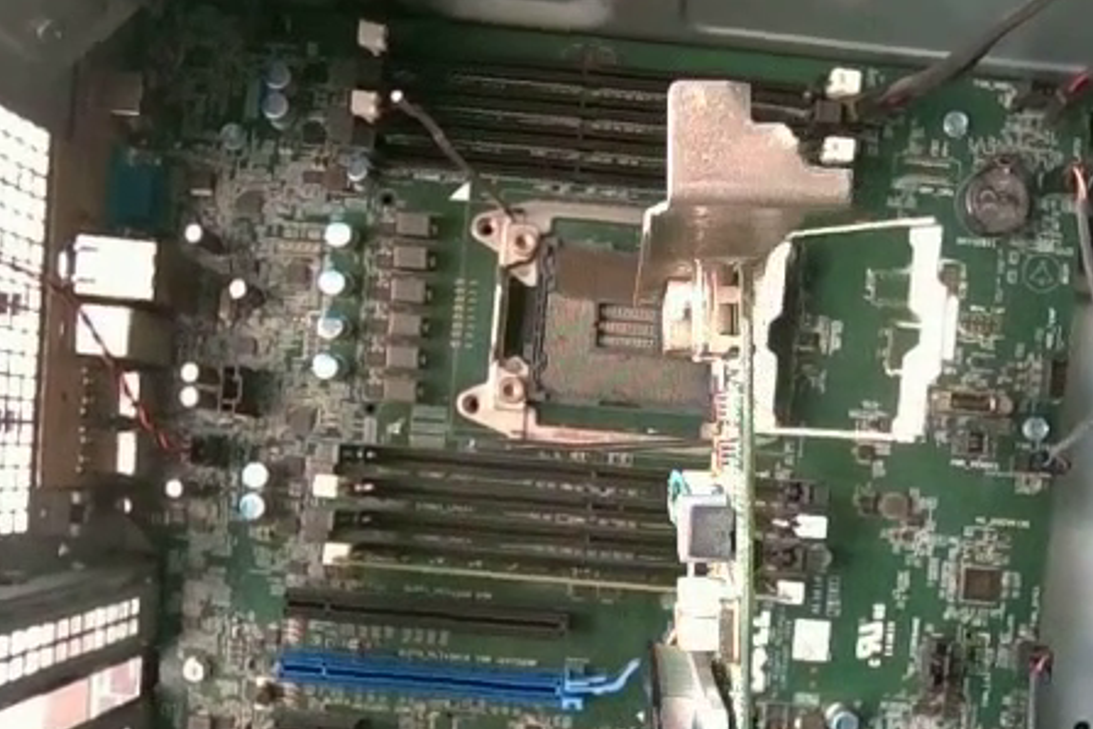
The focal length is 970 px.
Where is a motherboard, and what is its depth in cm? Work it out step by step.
Pixel: (497, 458)
Edges: (166, 479), (1044, 532)
Apparent size = √((1044 - 166)² + (532 - 479)²) = 880 px
True size ≈ 28.3 cm
Distance from the camera = focal length · true size / apparent size = 970 · 28.3 / 880 = 31.2 cm
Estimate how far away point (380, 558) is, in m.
0.29
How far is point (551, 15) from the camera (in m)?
0.30
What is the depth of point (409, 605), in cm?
30.3
